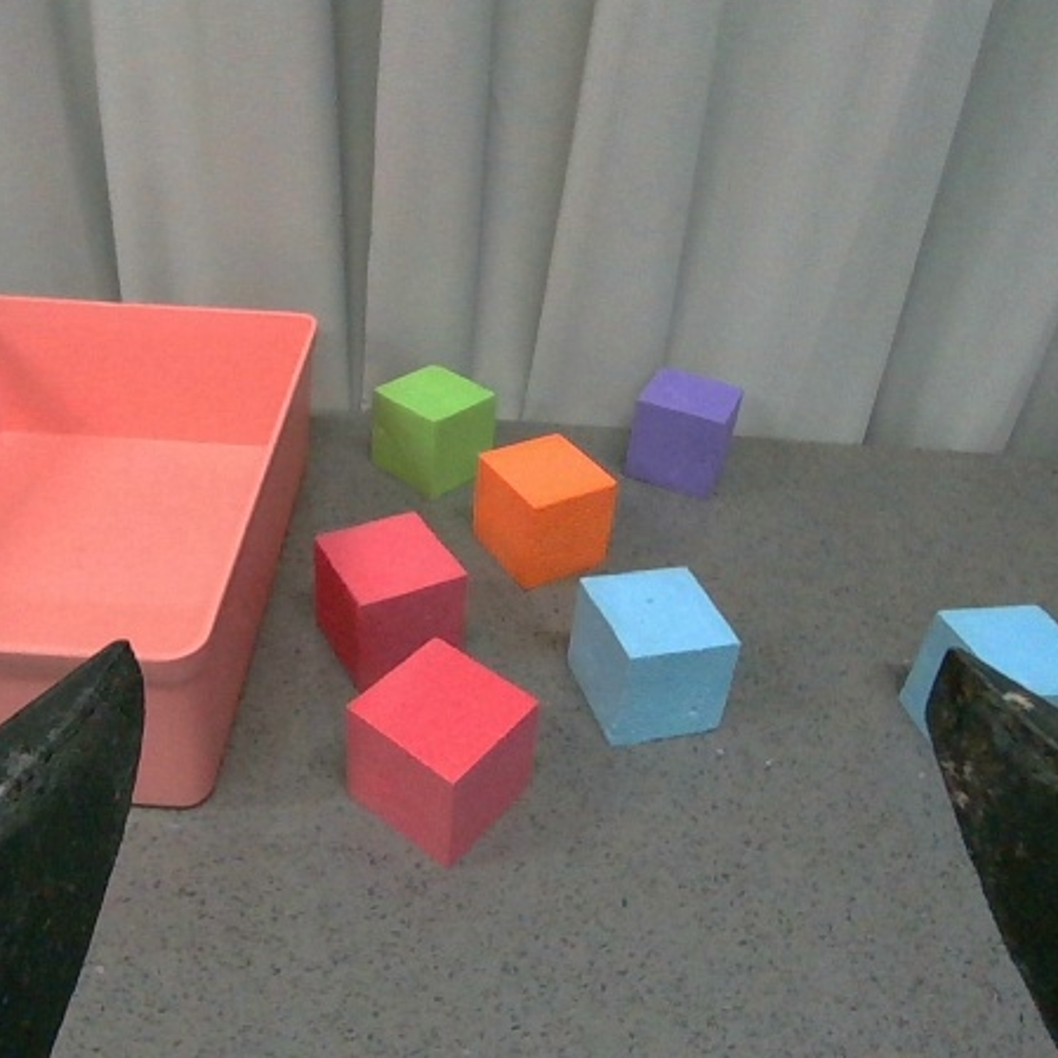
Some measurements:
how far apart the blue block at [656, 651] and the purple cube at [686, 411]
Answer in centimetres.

approx. 24.4 cm

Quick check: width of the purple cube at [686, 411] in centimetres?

approx. 6.4 cm

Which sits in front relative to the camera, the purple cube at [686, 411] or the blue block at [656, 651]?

the blue block

